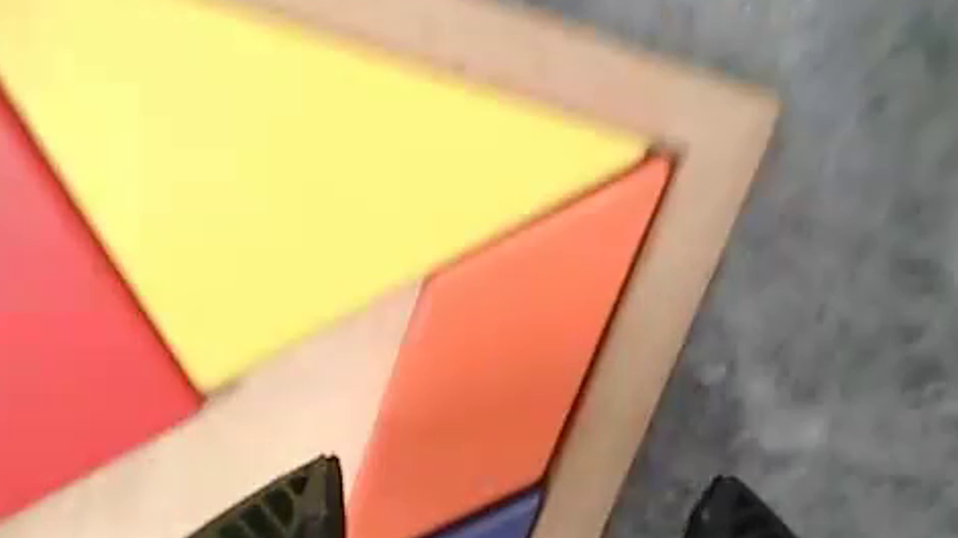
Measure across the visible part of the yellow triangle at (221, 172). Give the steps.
Real span: about 4.6 cm
Opposite edges: (165, 339), (274, 16)
Span in pixels = sqrt((274 - 165)^2 + (339 - 16)^2) = 341 px
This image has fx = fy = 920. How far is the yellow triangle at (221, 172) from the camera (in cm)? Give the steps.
Distance from the camera = focal length * real span / span in pixels = 920 * 4.6 / 341 = 12.4 cm
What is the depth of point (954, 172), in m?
0.133
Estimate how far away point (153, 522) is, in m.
0.145
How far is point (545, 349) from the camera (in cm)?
13.1
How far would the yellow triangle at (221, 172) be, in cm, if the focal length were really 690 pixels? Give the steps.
Distance from the camera = focal length * real span / span in pixels = 690 * 4.6 / 341 = 9.3 cm
